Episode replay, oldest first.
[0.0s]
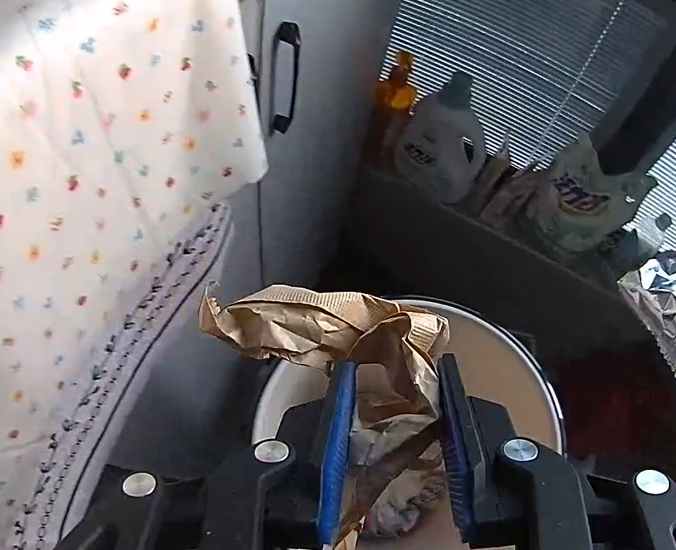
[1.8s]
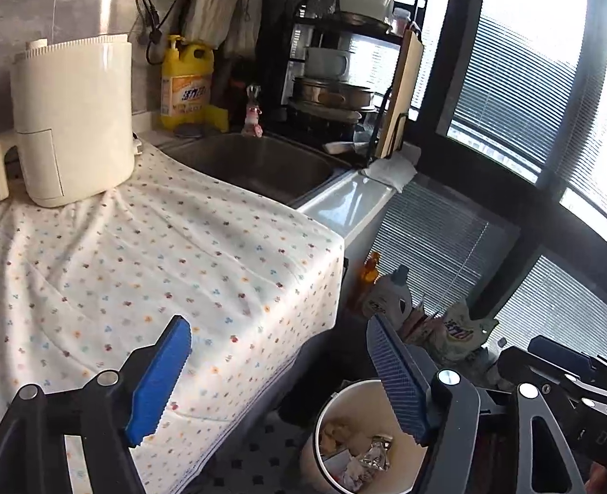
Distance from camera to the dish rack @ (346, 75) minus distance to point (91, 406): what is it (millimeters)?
621 millimeters
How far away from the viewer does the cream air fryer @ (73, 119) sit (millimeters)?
295 millimeters
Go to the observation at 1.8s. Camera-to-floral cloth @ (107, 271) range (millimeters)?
296 millimeters
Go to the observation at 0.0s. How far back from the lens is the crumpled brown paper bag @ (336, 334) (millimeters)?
129 millimeters
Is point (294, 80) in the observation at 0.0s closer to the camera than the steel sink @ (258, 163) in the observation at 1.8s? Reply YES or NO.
YES
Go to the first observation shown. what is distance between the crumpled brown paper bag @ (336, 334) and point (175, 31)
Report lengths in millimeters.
174 millimeters
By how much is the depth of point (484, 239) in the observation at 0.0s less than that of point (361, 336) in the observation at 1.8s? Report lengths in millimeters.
234 millimeters
